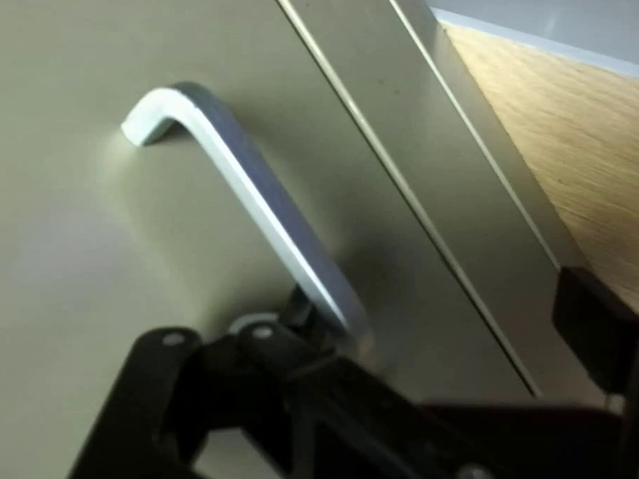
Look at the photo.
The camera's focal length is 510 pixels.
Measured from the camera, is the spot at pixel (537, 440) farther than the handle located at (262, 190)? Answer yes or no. No
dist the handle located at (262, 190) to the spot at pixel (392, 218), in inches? About 4.0 inches
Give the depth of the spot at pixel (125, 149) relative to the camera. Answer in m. About 0.152 metres
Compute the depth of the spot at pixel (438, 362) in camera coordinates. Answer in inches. About 8.2 inches
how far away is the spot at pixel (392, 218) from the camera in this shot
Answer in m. About 0.224 metres
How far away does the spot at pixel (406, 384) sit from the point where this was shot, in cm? About 19.3 centimetres
